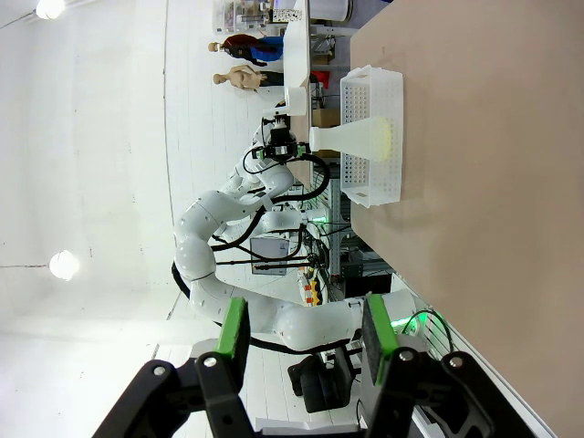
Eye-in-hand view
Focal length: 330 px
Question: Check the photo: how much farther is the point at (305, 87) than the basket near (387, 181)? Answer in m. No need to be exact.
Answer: About 0.9 meters.

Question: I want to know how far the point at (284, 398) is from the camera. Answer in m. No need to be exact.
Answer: About 2.6 meters.

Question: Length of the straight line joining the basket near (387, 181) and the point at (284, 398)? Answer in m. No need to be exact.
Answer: About 2.6 meters.

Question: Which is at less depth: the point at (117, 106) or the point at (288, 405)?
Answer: The point at (288, 405).

